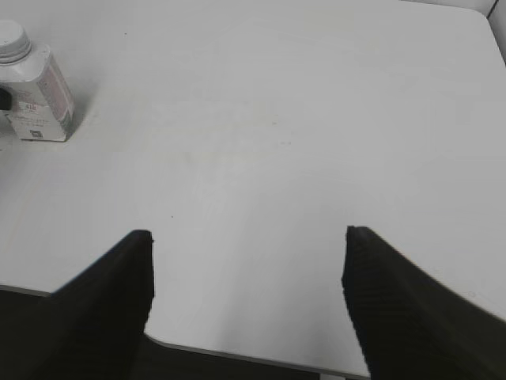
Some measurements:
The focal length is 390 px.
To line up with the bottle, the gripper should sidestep left.
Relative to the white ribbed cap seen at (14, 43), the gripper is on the right.
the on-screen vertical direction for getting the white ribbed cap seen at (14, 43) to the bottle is down
